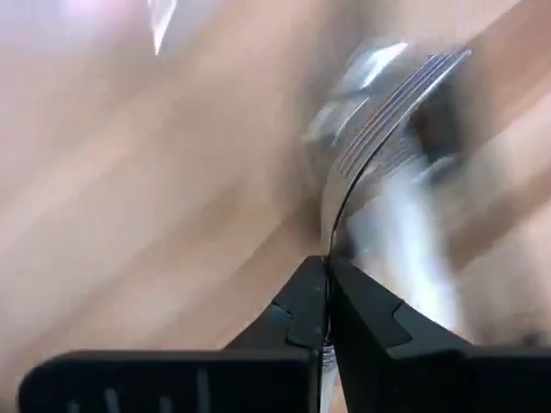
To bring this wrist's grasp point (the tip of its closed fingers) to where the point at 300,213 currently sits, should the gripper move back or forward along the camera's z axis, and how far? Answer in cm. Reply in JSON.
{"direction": "forward", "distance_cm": 5.7}

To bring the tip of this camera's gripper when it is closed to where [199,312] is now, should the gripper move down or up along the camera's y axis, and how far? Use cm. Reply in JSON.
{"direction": "down", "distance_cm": 2.8}

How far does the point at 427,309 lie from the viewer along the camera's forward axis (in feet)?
0.560

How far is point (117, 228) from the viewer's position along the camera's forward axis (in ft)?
0.538

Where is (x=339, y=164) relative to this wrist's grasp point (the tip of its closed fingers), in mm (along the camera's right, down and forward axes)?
(13, -38, 53)

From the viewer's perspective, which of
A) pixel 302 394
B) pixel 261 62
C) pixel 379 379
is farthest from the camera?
pixel 261 62

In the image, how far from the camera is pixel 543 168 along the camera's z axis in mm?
168

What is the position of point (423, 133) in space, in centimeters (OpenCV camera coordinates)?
(6.5, -3.2, 16.1)

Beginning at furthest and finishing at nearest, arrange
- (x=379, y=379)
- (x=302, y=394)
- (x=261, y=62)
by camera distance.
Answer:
(x=261, y=62)
(x=379, y=379)
(x=302, y=394)

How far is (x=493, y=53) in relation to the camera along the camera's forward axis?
16.0 centimetres

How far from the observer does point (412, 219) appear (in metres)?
0.165

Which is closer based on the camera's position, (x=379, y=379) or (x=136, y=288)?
(x=379, y=379)

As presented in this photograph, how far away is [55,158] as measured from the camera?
15.9 cm

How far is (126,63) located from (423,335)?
15.1 centimetres

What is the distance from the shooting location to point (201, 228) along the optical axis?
165mm

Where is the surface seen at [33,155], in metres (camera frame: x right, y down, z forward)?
(-0.101, -0.021, 0.159)

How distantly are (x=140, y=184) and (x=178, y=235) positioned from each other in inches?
1.08

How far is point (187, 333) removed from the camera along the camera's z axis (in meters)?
0.171

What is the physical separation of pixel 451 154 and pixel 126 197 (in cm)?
14.4

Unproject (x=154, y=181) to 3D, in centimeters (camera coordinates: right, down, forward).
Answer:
(-5.2, -1.1, 16.2)

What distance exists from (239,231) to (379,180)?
0.215ft

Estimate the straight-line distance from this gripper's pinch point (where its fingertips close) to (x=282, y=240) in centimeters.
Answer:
6.0

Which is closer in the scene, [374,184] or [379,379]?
[379,379]

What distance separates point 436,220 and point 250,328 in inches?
5.10

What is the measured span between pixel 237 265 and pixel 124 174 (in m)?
0.062

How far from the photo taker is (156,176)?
16.2 cm

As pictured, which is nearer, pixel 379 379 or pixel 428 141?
pixel 379 379
